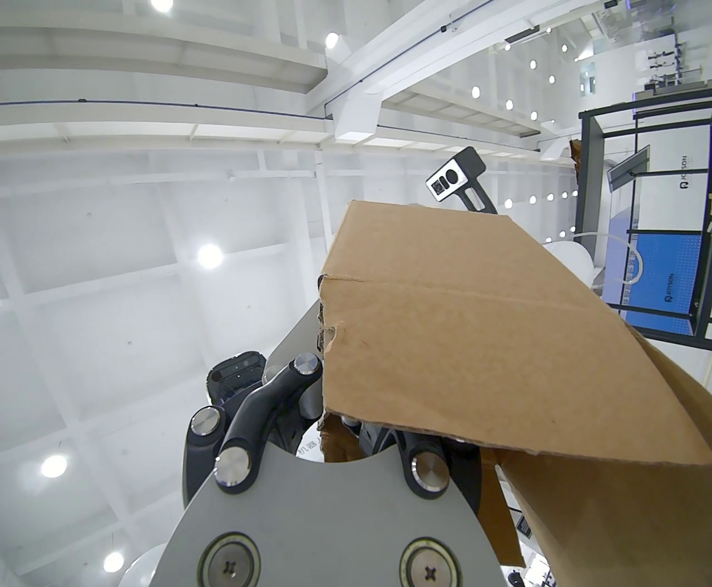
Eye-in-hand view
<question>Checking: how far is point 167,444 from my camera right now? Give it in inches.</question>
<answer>149.4 in</answer>
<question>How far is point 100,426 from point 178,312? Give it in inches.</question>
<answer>69.6 in</answer>
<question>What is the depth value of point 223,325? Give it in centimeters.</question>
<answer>380.4 cm</answer>
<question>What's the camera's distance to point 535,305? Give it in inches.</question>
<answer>3.0 in</answer>
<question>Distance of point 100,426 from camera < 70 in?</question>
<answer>No</answer>
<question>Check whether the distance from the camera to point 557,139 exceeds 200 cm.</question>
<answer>Yes</answer>
